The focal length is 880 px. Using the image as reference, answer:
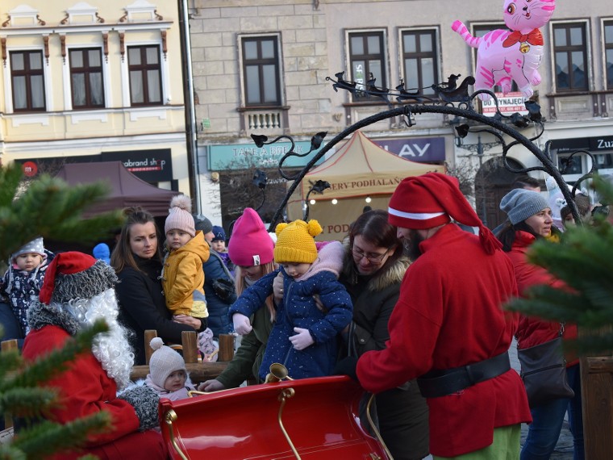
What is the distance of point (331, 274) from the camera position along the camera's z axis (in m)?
3.89

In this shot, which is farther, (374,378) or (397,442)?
(397,442)

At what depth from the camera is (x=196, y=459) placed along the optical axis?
308cm

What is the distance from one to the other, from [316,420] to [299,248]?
0.87m

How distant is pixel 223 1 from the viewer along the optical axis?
24.8 meters

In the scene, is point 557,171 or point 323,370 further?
point 557,171

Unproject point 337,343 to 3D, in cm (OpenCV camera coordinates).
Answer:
(14, 51, 398)

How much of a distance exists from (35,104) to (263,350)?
21.4 meters

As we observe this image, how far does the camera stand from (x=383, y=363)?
10.3ft

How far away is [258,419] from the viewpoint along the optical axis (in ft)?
10.6

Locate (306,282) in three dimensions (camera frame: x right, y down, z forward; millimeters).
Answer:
(2, 231, 3885)

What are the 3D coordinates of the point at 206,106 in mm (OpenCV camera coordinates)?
(-2795, -3474, 24552)

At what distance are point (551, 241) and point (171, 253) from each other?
4.89m

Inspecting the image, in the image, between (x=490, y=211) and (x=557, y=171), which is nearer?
(x=557, y=171)

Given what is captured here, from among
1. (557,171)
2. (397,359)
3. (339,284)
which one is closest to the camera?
(397,359)

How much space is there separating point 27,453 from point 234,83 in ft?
78.2

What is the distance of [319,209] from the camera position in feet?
44.6

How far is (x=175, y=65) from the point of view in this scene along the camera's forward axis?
2410 cm

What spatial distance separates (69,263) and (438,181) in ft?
4.55

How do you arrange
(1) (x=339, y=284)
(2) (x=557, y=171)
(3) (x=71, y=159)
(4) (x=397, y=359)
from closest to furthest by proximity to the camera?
(4) (x=397, y=359) → (1) (x=339, y=284) → (2) (x=557, y=171) → (3) (x=71, y=159)

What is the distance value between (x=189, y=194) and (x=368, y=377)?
20.8 metres

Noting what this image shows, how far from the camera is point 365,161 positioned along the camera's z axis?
1351 cm

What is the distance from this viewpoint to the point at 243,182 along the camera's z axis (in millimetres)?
22775
